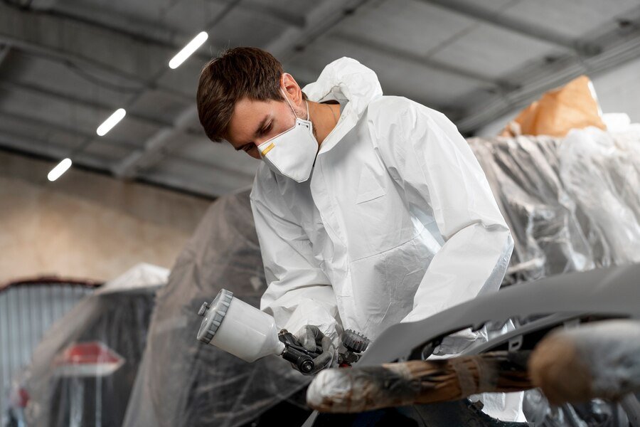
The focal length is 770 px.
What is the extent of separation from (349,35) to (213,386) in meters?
4.51

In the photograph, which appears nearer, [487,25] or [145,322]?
[145,322]

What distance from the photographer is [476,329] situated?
1061mm

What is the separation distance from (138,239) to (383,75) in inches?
191

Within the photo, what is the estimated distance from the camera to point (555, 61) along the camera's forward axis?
770 cm

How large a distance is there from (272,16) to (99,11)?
1597 mm

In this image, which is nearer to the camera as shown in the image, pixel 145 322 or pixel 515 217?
pixel 515 217

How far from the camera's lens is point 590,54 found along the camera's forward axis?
7.43 meters

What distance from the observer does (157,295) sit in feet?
12.4

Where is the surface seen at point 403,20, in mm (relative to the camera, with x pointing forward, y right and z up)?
(6766, 738, 1706)

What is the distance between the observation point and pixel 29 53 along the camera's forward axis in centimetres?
751

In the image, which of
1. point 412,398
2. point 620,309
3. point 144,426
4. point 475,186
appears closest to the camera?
point 620,309

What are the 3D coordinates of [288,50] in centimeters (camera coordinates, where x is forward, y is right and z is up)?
(706, -29, 150)

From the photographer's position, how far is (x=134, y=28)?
23.7ft

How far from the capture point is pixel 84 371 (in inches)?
205

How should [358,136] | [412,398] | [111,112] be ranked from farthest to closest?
[111,112] → [358,136] → [412,398]

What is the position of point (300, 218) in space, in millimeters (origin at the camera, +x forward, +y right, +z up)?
(2154, -55, -13)

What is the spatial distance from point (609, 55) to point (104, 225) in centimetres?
694

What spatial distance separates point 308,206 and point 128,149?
27.2 feet

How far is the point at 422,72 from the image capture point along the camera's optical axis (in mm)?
7805

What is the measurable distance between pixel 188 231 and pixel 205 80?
971 cm

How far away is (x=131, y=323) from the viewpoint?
5309 millimetres

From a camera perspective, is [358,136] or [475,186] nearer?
[475,186]
